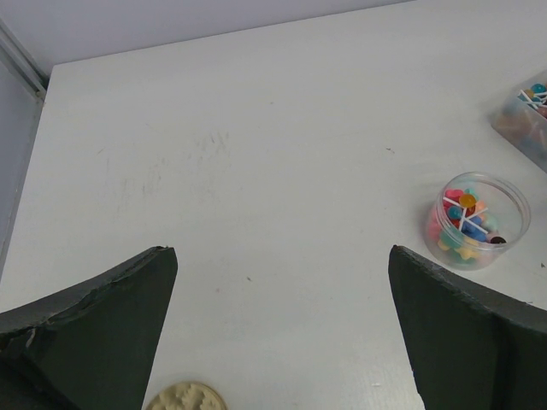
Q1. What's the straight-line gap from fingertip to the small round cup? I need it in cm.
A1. Approximately 29.1 centimeters

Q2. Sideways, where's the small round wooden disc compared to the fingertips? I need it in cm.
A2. 8.5 centimeters left

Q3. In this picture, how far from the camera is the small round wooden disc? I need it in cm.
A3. Approximately 34.7 centimeters

